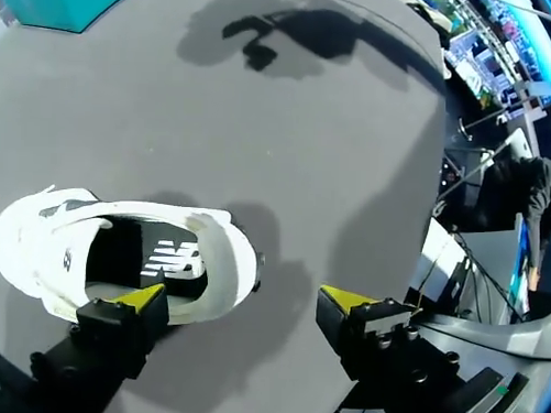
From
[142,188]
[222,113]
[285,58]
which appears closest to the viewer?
[142,188]

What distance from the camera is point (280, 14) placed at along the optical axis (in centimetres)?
26.7

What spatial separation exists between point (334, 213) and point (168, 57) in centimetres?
27.1

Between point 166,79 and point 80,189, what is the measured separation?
0.155 m

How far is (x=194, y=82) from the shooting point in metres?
0.225

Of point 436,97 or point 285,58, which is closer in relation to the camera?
point 285,58

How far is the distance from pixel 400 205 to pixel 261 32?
0.982 ft

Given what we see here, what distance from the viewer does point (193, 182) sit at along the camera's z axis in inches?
8.49

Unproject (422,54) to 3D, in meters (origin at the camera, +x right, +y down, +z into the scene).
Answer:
(0.338, -0.331, 0.356)

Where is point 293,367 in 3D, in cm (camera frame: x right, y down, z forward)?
(2.5, 18.4, 22.1)

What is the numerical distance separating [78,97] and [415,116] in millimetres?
484

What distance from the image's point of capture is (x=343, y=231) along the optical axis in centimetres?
25.2

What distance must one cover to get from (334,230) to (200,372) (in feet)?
0.708

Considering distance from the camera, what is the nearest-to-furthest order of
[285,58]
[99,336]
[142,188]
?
[99,336]
[142,188]
[285,58]

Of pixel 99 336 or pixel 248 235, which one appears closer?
pixel 99 336

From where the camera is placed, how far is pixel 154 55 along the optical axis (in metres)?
0.214

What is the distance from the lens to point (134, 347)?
0.058 metres

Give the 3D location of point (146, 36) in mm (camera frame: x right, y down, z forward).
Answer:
(-165, -228, 213)

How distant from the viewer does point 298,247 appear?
237mm

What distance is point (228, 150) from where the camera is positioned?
228 mm

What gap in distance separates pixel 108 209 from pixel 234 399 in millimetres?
246

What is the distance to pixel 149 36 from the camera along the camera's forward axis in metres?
0.214

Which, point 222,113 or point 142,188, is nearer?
point 142,188
